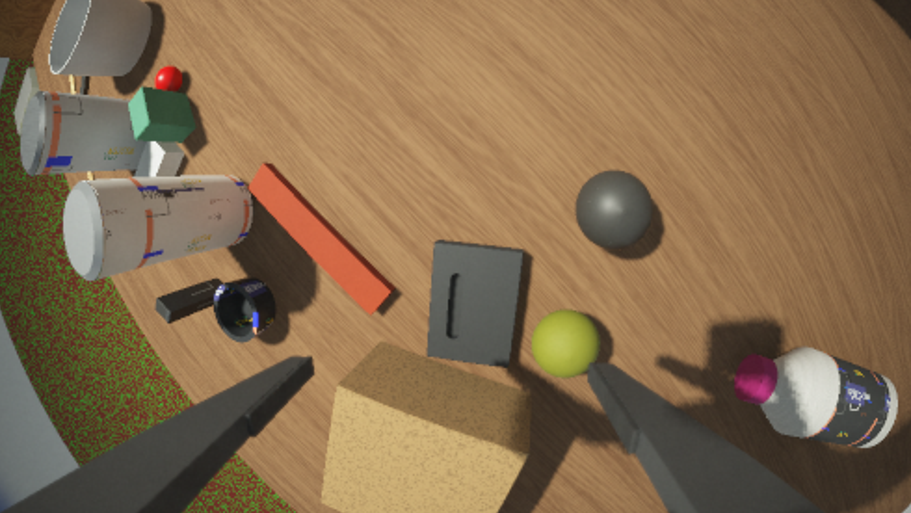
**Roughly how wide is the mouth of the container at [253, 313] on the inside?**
1.4 inches

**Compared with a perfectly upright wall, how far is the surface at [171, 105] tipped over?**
0 degrees

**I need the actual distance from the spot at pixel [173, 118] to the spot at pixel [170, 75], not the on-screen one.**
1.7 inches

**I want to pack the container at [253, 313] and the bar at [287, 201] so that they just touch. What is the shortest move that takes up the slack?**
2.0 inches

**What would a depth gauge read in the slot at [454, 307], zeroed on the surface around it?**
0.2 inches

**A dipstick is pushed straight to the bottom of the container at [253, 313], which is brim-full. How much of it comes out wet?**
0.9 inches

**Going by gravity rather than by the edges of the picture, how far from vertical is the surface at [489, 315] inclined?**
90 degrees

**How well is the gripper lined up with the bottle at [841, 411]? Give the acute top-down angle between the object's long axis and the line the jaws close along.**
16 degrees

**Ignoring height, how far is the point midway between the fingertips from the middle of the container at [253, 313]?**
7.1 inches

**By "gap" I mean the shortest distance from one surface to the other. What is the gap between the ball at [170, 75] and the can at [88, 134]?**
1.1 inches

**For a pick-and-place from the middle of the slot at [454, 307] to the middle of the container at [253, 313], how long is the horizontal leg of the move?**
6.3 inches

